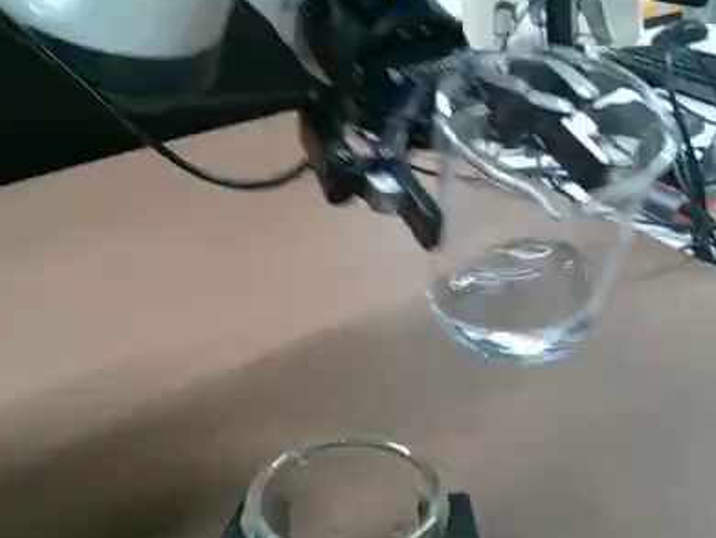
Estimate the depth separation of point (19, 221) relative to point (127, 527). I need it in inches.
Answer:
22.0 inches
Depth ordering question: point (577, 177) in front of point (351, 336) relative to the camera?
Answer:
yes
So is point (261, 160) further from the camera than 30 inches, would you say?
Answer:
yes
Distance of point (351, 336) relative to point (127, 527)? I need it in inches.
Answer:
8.7 inches
Give me the depth of point (201, 57). I need it in inches.
Answer:
15.6 inches
